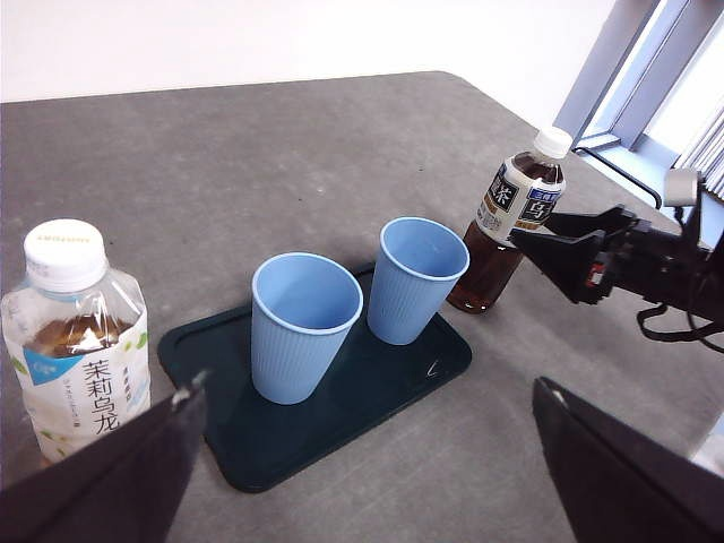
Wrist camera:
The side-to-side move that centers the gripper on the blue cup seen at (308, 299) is 53mm to the left.
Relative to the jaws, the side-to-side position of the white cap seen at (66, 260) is 129mm to the left.
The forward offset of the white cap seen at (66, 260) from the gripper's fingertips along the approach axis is 100mm.
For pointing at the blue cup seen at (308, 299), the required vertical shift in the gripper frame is down.
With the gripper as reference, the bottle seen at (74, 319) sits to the left.
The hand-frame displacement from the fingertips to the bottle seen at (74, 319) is 135mm to the left, 31mm down and 106mm forward.
